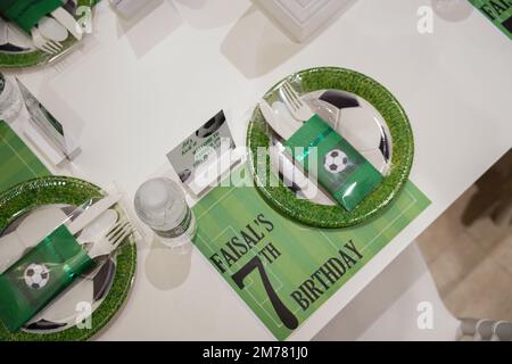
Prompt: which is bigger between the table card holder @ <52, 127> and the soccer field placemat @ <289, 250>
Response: The soccer field placemat

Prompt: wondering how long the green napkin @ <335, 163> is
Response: 5.0 inches

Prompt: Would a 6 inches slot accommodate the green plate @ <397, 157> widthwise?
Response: No

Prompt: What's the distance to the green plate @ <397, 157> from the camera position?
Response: 46.6 inches

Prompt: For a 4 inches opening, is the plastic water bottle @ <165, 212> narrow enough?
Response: Yes

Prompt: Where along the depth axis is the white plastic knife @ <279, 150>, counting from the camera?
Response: 47.0 inches

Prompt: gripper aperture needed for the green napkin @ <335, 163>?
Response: 2.5 inches

